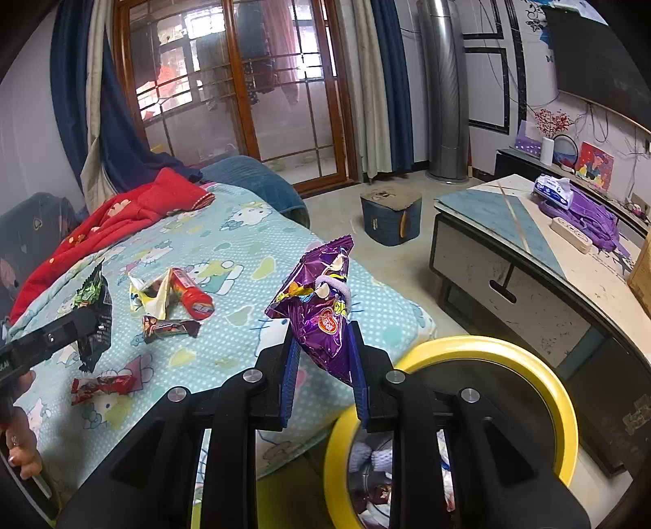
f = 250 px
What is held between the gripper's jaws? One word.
Wrapper
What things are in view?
A bed with a red blanket and wrappers, a yellow-rimmed bin, a low table, a stool, curtains, glass doors and a wall-mounted screen are in view.
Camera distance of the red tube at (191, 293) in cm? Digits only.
24.0
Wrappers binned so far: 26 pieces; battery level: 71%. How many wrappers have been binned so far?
26 pieces
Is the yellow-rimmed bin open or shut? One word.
Open
